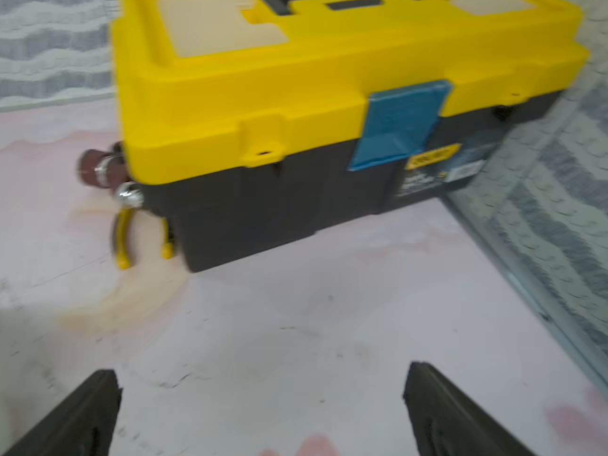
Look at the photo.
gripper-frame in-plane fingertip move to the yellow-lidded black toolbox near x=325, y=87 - Right by 0.038m, up by 0.060m
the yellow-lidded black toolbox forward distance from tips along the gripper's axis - 0.136m
